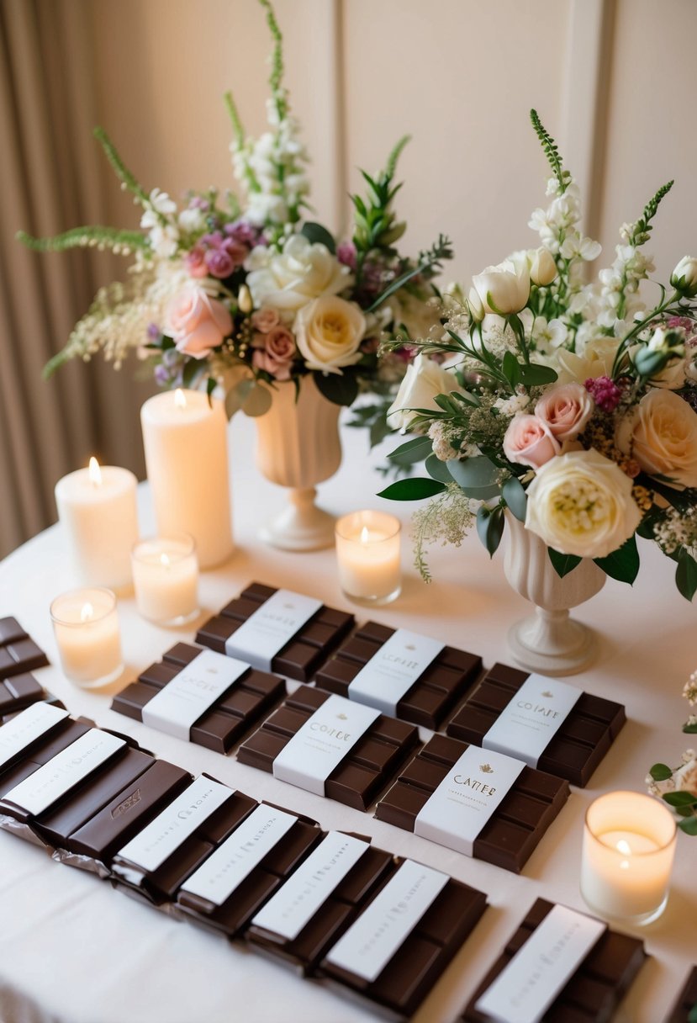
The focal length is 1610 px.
> How far does the camera sit from the label on chocolate bar seen at (388, 921)? Give it in cm.
94.5 cm
> How much further from the camera does the tall pillar candle seen at (189, 469) appear to be than the white rose seen at (582, 505)? Give it in cm.
31.4 cm
> How much distance separates the camera from the chocolate bar segment seen at (504, 819)? Give it in cm.
101.8 cm
> Estimate the distance between the camera and the white pedestal vase seen at (299, 463). Give it in cm.
131.0 cm
> How much is the distance from the tall pillar candle seen at (189, 469) to the white rose seen at (582, 505)? Give it in cm.
41.3 cm
> Is the glass votive candle seen at (627, 856) in front of the spot at pixel (383, 268), as seen from the camera? (Y/N)
Y
